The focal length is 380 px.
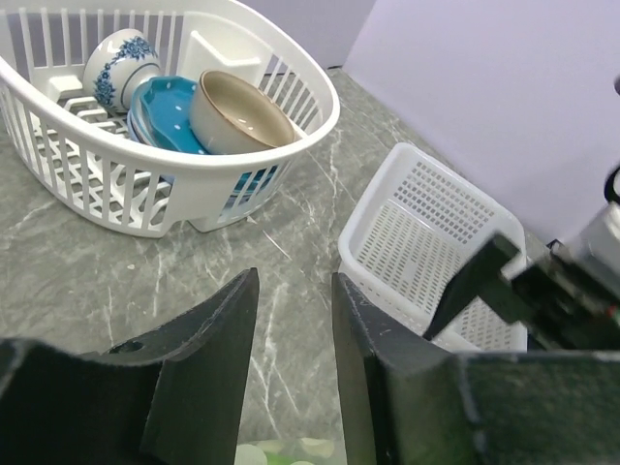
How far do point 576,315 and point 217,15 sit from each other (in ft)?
2.03

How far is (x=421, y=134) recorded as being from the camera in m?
0.99

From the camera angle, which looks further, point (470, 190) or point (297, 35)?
point (297, 35)

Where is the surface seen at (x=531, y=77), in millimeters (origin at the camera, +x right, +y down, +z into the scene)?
(478, -337, 805)

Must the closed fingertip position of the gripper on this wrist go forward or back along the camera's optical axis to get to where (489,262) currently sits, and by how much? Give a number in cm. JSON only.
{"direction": "forward", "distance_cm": 11.4}

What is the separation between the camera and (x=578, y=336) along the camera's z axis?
10.29 inches

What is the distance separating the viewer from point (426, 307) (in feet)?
1.90

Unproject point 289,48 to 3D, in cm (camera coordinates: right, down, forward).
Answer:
(-3.1, -29.3, 59.3)

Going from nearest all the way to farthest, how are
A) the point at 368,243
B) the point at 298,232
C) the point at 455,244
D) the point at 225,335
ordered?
the point at 225,335, the point at 298,232, the point at 368,243, the point at 455,244

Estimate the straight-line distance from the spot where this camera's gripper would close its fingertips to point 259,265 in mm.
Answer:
356

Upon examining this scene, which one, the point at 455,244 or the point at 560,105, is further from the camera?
the point at 560,105

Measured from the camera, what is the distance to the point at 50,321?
1.173ft

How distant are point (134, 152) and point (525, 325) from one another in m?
0.35

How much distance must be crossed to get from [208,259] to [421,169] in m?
0.41

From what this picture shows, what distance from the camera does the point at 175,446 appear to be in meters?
0.07

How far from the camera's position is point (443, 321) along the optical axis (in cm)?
28.9

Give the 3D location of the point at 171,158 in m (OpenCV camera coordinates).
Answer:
(-0.120, -0.067, 0.331)

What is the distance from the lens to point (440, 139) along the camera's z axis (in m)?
0.98

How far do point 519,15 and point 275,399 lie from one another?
0.87 meters

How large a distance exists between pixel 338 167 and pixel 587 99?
0.54 m

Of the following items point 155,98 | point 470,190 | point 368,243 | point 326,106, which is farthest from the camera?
point 470,190

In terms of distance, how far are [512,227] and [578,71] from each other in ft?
1.26

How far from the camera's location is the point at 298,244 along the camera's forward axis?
0.55 meters

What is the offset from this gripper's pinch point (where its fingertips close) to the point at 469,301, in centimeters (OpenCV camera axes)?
(12.5, 3.2, 13.2)

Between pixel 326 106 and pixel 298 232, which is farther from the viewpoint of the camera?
pixel 298 232

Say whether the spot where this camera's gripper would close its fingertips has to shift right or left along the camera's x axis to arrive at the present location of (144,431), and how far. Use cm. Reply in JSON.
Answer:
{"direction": "left", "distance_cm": 1.9}

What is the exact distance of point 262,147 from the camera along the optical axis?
17.83 inches
